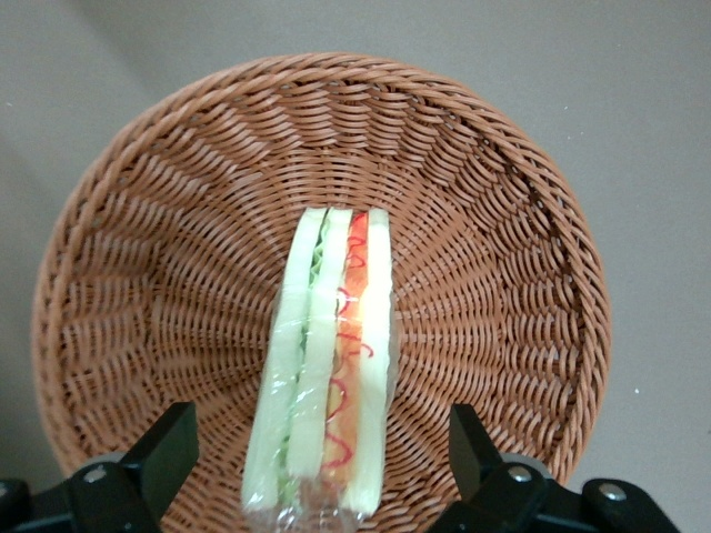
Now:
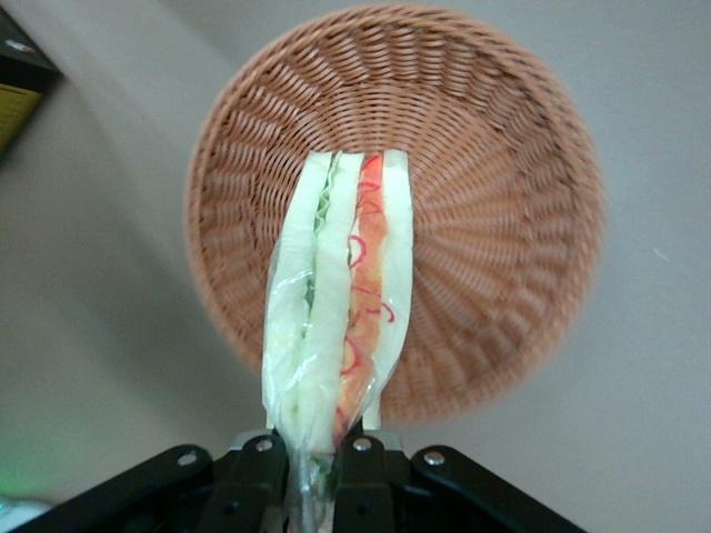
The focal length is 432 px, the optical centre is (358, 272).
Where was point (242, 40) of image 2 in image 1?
[170, 64]
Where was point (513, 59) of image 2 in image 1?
[528, 157]
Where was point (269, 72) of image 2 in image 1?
[206, 112]
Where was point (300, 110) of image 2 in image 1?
[239, 167]
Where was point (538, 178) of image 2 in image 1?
[527, 294]
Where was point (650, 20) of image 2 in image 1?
[637, 143]
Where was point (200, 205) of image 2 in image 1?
[67, 281]
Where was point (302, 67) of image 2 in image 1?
[253, 114]
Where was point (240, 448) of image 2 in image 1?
on the gripper
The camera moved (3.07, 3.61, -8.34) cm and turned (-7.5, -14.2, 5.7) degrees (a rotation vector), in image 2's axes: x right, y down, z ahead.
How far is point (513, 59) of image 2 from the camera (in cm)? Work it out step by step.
Same point in image 1: (528, 157)
Lens distortion: small
Corrected for the turn = (528, 157) rotated by (7.5, 14.2, -5.7) degrees = (663, 45)
Disparity in x = 663 - 513 = 150 px
Pixels from centre = 663 - 358 = 305 px
Depth = (focal length * move right - pixels from centre * move ahead) / disparity = (432 * 3.07 - 305 * (-8.34)) / 150 = (1326.24 - (-2543.7)) / 150 = 3869.94 / 150 = 25.8 cm
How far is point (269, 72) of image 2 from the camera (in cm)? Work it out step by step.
Same point in image 1: (206, 112)
Lens distortion: small
Corrected for the turn = (206, 112) rotated by (7.5, 14.2, -5.7) degrees = (296, 67)
Disparity in x = 296 - 269 = 27 px
Pixels from centre = 296 - 358 = -62 px
Depth = (focal length * move right - pixels from centre * move ahead) / disparity = (432 * 3.07 - (-62) * (-8.34)) / 27 = (1326.24 - 517.08) / 27 = 809.16 / 27 = 30.0 cm
